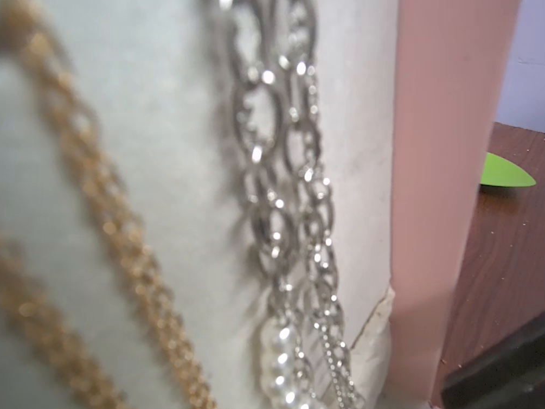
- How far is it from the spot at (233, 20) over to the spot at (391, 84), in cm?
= 4.2
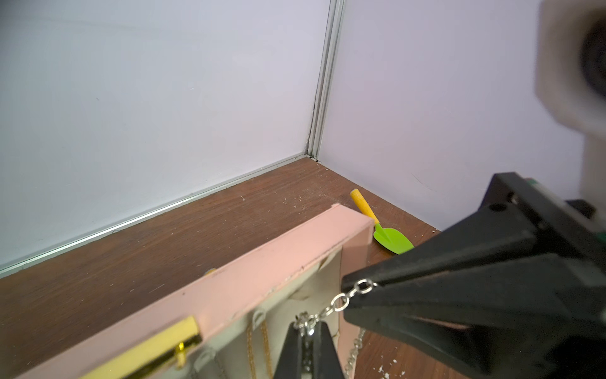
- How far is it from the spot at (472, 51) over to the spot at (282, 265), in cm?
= 58.0
